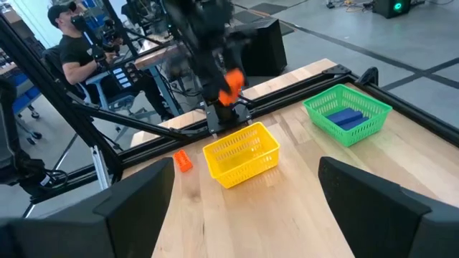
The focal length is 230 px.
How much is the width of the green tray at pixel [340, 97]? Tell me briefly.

It's about 16 cm across.

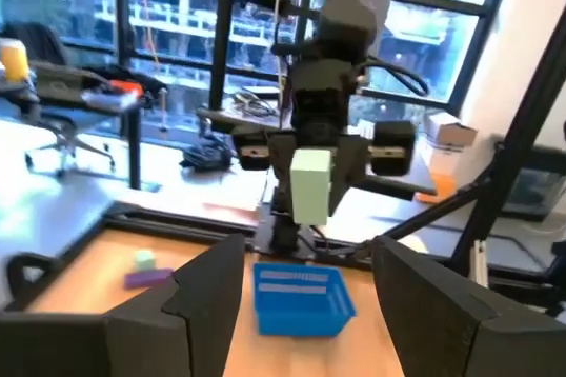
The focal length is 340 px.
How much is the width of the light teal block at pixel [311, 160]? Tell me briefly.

It's about 3 cm across.

